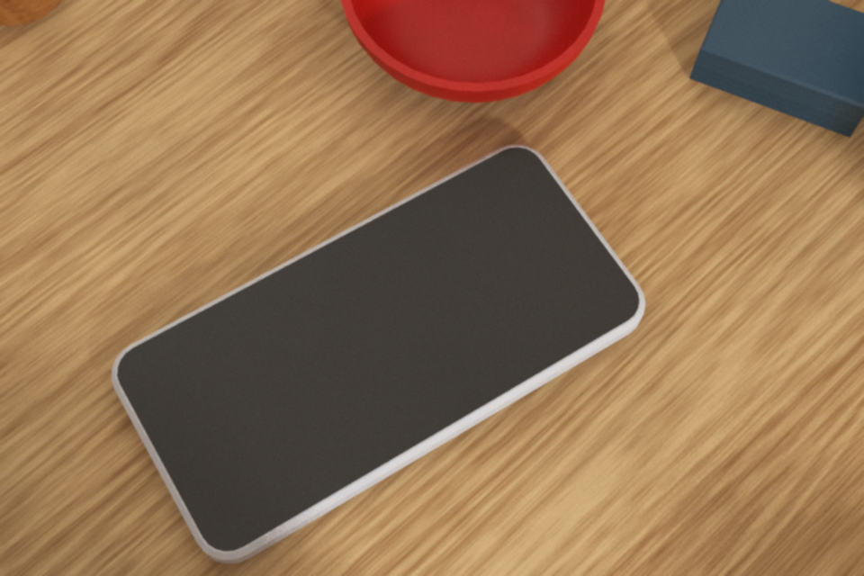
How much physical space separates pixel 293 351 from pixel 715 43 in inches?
6.52

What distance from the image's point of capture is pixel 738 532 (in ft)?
1.116

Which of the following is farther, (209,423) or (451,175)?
(451,175)

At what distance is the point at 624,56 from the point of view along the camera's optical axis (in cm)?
40.5

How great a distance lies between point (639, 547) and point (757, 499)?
0.037m

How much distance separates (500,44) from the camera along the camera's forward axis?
1.316ft

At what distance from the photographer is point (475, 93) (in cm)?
36.7

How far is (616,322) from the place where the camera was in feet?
1.170

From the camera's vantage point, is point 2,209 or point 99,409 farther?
point 2,209

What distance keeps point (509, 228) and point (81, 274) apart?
0.131 metres

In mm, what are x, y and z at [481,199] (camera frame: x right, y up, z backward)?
(15, 27, -373)

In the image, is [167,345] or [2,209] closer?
[167,345]

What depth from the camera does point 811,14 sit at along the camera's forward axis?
1.281ft

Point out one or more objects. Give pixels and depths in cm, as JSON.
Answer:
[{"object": "phone", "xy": [373, 349], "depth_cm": 35.2}]

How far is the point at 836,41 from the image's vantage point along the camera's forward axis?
38.6 centimetres

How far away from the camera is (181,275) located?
36.9cm

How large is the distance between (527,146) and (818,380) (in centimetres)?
11.3

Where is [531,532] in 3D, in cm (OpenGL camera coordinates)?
(2.8, -6.8, -33.9)
